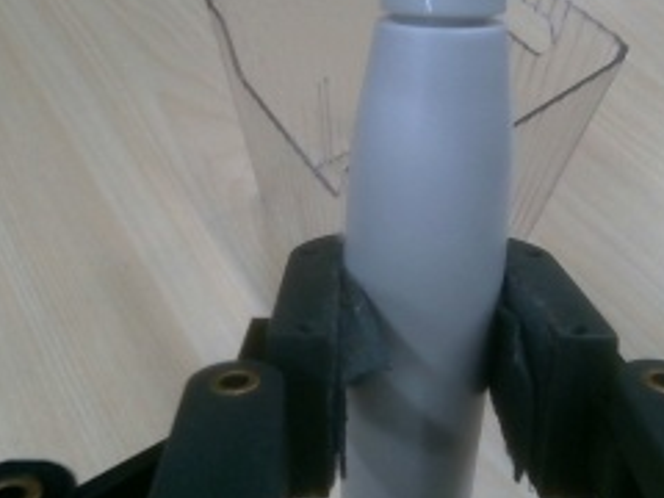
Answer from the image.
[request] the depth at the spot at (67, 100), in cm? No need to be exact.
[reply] 33 cm
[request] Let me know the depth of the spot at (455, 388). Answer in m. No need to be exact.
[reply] 0.09 m
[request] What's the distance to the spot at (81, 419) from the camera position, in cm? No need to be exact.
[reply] 23 cm
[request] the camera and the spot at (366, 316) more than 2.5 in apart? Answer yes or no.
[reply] yes
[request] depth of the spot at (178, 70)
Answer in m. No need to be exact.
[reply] 0.34 m
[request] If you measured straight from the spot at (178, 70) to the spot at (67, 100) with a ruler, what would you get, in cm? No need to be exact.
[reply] 6 cm
